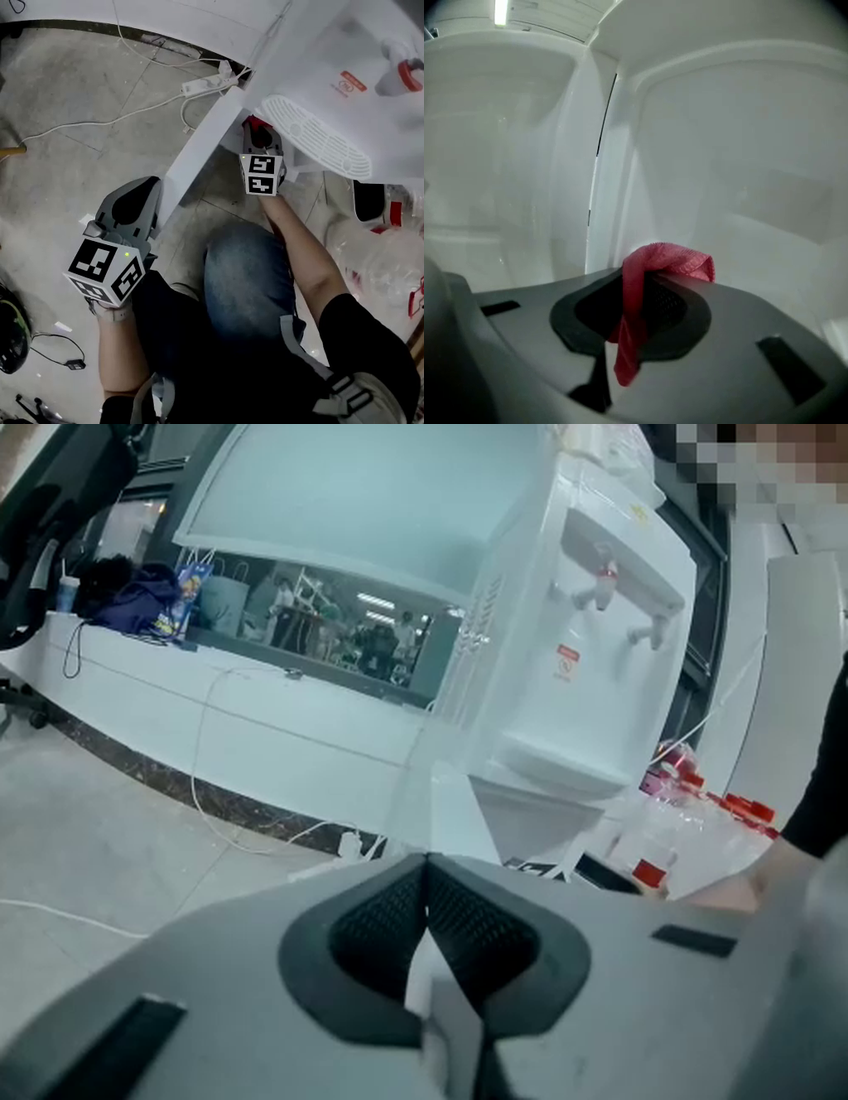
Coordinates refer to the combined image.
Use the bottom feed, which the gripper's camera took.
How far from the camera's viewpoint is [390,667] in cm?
83.9

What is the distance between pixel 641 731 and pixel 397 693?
68.6 centimetres

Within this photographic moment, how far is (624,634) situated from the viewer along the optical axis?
0.924 feet

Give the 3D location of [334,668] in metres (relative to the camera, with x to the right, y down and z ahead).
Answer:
(-0.300, -0.306, 0.782)

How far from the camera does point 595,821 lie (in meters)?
0.390

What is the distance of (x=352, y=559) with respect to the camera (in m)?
0.692

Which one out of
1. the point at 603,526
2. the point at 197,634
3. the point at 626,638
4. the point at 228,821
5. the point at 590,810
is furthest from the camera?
the point at 197,634

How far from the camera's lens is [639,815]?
2.462 ft

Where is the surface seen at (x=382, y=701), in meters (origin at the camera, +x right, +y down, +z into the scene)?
(-0.131, -0.196, 0.797)

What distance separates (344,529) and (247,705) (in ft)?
2.307

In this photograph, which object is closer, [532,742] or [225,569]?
[532,742]

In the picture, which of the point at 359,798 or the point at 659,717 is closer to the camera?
the point at 659,717

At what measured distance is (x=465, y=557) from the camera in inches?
28.38

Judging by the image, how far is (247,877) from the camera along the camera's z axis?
1.481 ft

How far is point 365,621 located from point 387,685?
0.244 m

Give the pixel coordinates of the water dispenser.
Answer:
[584,641]

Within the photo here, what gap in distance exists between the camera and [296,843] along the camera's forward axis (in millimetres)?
596

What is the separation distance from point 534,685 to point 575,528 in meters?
0.213
